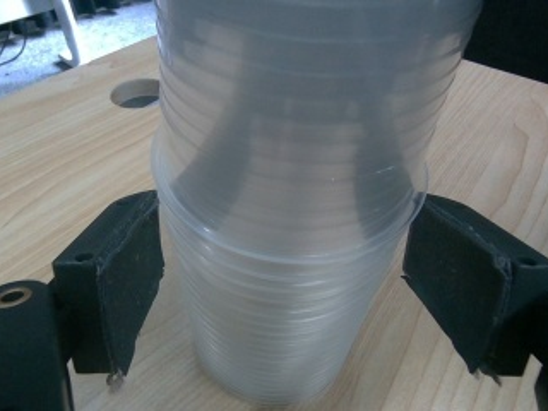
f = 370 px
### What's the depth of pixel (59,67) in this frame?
Maybe 59.9 inches.

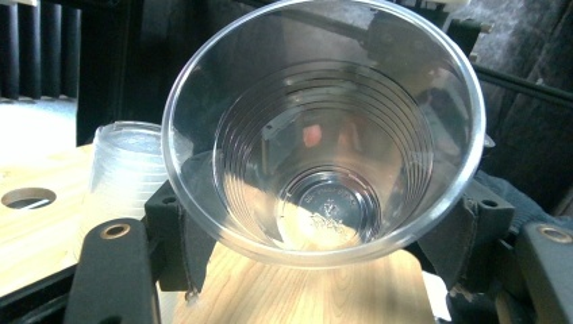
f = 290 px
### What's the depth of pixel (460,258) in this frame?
Maybe 3.1 inches.

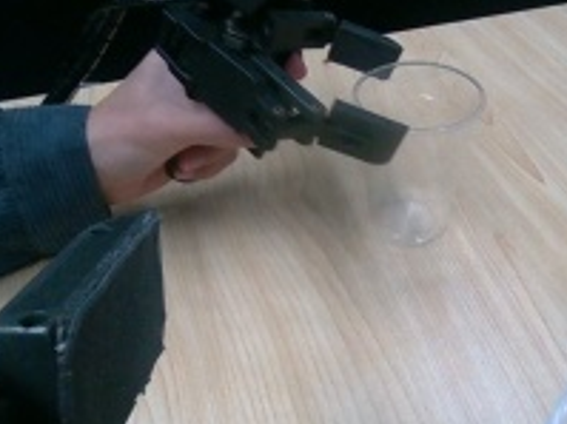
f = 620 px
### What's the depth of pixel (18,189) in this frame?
Maybe 13.6 inches.

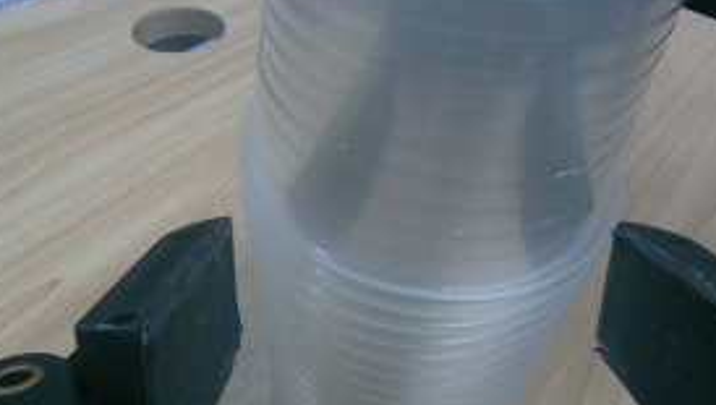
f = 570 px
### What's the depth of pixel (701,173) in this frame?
Maybe 10.3 inches.

